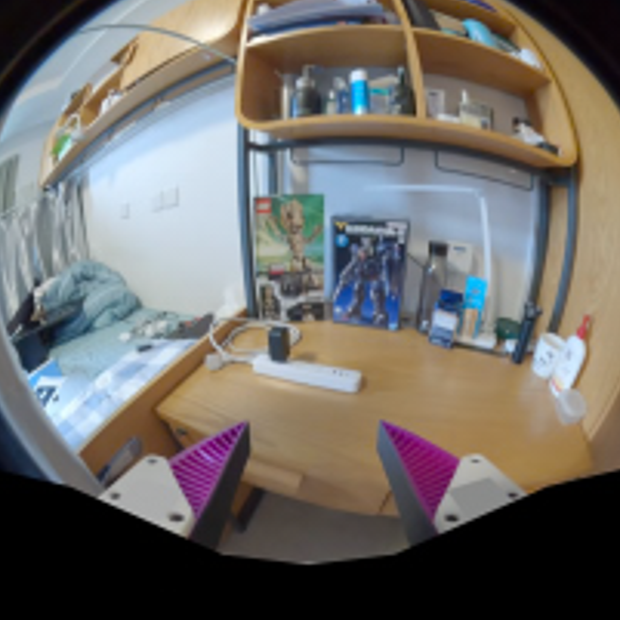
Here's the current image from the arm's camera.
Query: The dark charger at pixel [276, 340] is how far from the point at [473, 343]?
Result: ~20.1 inches.
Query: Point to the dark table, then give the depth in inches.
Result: This image doesn't seem to have a dark table in it.
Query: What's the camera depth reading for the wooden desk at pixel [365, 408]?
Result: ~18.2 inches.
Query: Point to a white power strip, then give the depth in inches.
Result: [310, 371], 20.8 inches
